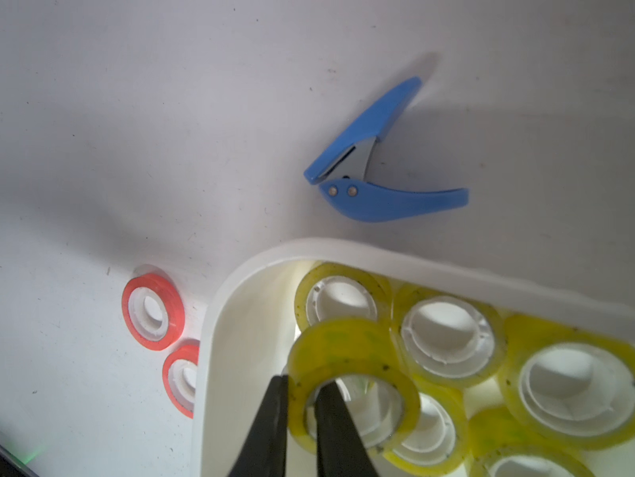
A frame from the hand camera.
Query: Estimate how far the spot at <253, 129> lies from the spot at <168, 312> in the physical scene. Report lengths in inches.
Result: 5.2
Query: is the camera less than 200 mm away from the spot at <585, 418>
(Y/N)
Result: Y
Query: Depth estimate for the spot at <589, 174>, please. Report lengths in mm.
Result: 116
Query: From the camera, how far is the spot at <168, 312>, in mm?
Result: 183
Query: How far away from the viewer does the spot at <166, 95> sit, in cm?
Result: 16.4
